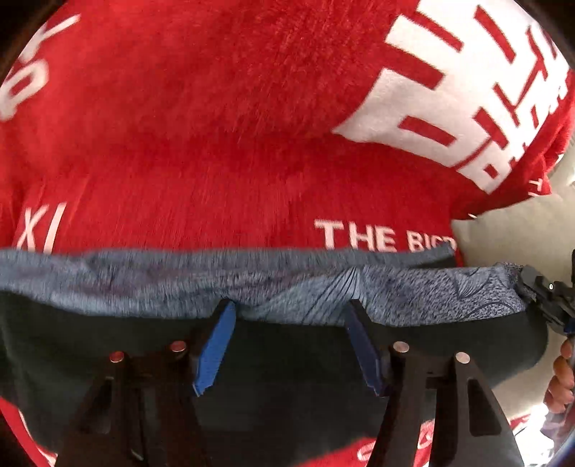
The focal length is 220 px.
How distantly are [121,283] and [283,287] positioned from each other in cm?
12.7

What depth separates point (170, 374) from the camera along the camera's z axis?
62 mm

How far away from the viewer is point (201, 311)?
0.441ft

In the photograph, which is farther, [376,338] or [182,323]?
[182,323]

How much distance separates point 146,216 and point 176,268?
0.056m

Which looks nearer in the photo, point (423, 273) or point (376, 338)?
point (376, 338)

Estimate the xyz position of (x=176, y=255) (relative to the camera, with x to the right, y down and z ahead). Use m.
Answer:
(-0.082, 0.009, 0.147)

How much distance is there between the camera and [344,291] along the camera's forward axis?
13.6 centimetres

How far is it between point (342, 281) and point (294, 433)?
0.107m

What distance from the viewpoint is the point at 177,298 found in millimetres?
136

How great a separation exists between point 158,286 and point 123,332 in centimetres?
5.2

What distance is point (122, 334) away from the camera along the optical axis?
12.2cm

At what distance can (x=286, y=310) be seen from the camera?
14.0 centimetres

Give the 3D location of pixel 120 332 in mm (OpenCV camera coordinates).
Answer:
(-128, 68, 123)

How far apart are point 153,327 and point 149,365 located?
80 millimetres

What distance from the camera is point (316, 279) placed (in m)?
0.137

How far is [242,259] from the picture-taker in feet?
0.501

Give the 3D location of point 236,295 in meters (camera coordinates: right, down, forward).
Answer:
(-0.035, 0.034, 0.141)

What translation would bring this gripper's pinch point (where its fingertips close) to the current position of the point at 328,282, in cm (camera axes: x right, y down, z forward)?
(2.5, -1.0, 0.5)

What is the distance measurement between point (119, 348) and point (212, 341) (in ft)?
0.338

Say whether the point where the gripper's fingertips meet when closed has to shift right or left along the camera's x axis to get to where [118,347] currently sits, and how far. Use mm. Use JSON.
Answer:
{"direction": "left", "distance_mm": 127}

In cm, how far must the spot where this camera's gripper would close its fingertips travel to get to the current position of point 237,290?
3.5

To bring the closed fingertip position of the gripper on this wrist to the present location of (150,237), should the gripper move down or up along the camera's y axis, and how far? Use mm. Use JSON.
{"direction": "up", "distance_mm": 40}

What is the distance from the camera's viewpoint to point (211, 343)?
85 mm

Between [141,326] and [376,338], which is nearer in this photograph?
[376,338]
